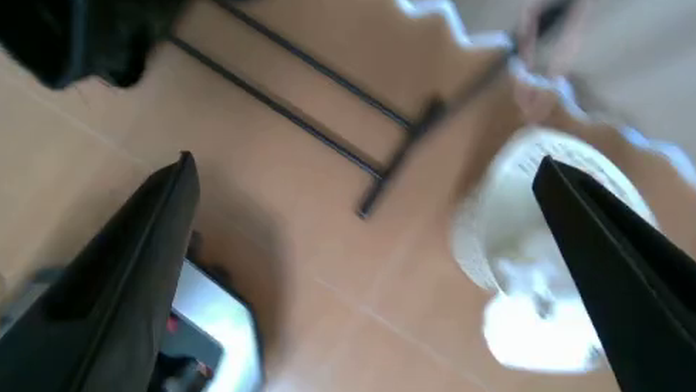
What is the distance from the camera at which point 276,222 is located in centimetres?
125.6

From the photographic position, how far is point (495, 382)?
4.156ft

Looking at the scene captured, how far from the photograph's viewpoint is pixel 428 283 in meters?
1.275

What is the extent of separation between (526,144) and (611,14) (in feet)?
1.071

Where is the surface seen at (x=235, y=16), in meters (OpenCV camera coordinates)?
(-0.319, -0.506, 1.291)

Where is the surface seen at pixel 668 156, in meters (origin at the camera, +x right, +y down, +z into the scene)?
(0.932, -0.114, 1.365)

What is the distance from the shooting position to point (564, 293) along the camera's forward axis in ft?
3.184

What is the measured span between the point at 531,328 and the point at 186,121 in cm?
99.7

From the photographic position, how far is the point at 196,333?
96.2cm

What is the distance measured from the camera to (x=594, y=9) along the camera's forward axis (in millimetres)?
994

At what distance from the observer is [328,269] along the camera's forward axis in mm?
1255

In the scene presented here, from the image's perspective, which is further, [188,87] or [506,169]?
[188,87]

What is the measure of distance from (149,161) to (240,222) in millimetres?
298

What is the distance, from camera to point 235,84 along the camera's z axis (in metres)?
1.277

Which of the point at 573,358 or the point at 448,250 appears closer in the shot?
the point at 573,358

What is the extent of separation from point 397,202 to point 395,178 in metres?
0.067

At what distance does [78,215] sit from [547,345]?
1.178 metres

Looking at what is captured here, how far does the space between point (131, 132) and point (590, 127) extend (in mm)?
1301

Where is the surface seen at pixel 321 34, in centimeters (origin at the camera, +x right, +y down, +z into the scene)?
(-7.5, -45.8, 131.4)

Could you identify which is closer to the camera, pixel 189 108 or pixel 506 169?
pixel 506 169

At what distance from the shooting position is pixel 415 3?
1.311 m
